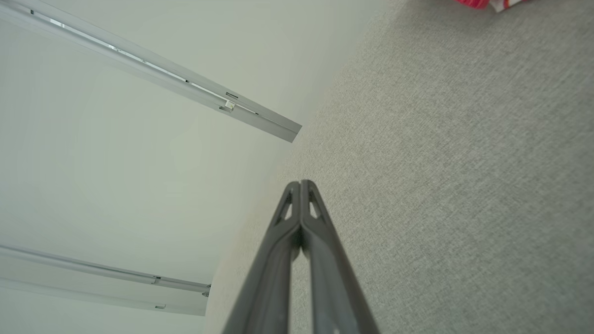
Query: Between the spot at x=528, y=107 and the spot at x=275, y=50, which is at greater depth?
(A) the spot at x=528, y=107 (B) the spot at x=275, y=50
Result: (B) the spot at x=275, y=50
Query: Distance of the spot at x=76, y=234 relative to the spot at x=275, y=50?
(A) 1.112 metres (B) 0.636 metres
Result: (A) 1.112 metres
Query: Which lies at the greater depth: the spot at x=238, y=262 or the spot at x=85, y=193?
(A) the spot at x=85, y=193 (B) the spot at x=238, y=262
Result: (A) the spot at x=85, y=193
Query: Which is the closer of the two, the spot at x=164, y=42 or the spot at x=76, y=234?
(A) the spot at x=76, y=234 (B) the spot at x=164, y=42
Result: (B) the spot at x=164, y=42
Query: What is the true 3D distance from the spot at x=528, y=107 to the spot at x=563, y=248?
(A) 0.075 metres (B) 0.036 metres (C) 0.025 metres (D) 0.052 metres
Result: (A) 0.075 metres
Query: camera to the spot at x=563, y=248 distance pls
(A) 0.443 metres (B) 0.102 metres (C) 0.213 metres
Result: (B) 0.102 metres
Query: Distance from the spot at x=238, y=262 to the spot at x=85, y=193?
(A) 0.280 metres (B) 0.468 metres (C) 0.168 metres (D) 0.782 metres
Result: (D) 0.782 metres
